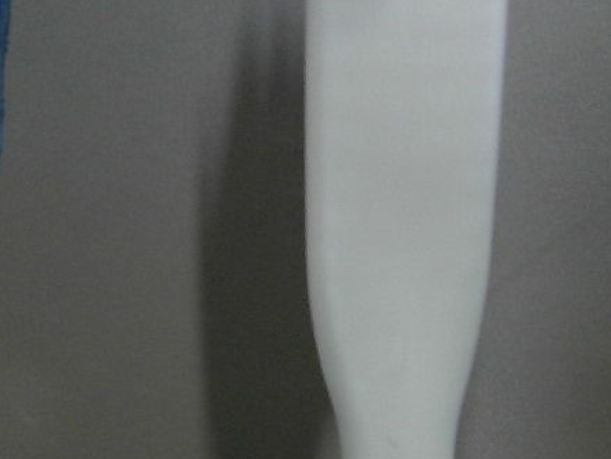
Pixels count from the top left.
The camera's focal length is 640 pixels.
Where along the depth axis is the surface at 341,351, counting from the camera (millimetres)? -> 120 millimetres
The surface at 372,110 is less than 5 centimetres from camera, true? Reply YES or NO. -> NO
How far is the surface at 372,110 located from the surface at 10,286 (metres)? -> 0.17 metres
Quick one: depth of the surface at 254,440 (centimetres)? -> 23 centimetres
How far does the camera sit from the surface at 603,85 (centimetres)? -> 23 centimetres
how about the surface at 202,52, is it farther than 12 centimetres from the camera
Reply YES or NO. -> YES
